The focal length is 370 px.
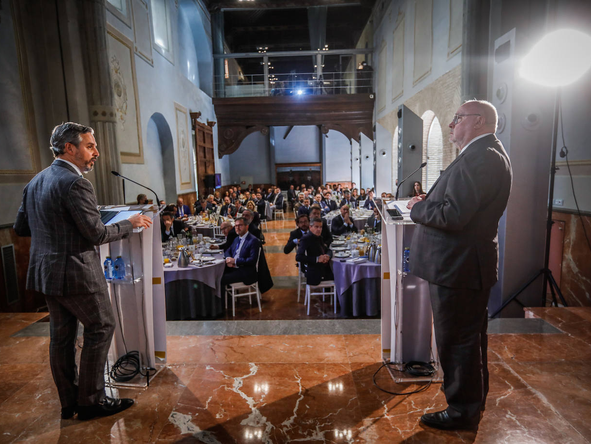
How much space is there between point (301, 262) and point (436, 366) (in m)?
2.72

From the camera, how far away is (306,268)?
16.3 feet

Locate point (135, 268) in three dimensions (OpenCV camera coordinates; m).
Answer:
(-1.09, 0.32, 2.47)

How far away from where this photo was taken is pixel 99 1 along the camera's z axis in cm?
571

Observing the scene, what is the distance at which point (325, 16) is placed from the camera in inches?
587

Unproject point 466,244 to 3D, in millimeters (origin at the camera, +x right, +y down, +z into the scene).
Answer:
(831, 107, 1800)

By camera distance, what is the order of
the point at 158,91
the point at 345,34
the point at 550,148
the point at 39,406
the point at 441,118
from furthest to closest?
the point at 345,34 → the point at 158,91 → the point at 441,118 → the point at 550,148 → the point at 39,406

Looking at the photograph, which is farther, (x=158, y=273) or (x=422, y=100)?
(x=422, y=100)

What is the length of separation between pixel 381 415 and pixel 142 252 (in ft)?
5.95

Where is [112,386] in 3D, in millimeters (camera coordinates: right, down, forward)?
(-1239, 1112, 2446)

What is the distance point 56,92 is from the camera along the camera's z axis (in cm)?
537

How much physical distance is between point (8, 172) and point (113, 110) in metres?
1.86

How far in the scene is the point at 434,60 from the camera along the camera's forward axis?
8.18 m

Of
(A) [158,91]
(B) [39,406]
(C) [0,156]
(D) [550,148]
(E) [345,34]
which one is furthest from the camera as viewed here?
(E) [345,34]

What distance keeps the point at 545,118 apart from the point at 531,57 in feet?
2.02

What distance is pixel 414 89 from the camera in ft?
32.0

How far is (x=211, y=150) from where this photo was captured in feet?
47.6

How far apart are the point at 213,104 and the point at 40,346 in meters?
13.4

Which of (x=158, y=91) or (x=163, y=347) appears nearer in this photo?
(x=163, y=347)

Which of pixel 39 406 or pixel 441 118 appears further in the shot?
pixel 441 118

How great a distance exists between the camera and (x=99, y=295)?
201 cm

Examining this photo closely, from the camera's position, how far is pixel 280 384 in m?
2.48

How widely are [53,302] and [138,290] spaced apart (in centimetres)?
59
